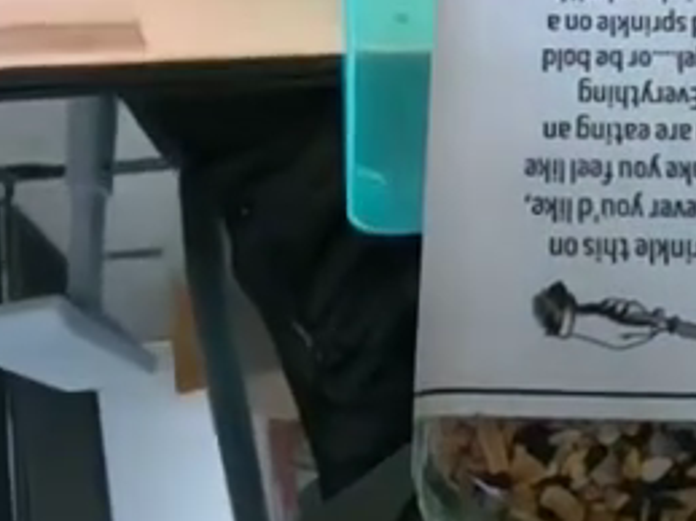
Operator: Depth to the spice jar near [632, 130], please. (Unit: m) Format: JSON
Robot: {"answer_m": 0.071}
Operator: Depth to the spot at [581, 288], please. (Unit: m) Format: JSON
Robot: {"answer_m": 0.068}
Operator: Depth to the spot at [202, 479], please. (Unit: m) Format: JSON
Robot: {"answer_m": 2.500}
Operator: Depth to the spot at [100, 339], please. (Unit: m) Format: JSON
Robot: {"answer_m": 0.794}
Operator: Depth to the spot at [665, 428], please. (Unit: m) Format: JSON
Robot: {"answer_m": 0.064}
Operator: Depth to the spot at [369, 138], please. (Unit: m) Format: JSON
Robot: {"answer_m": 0.300}
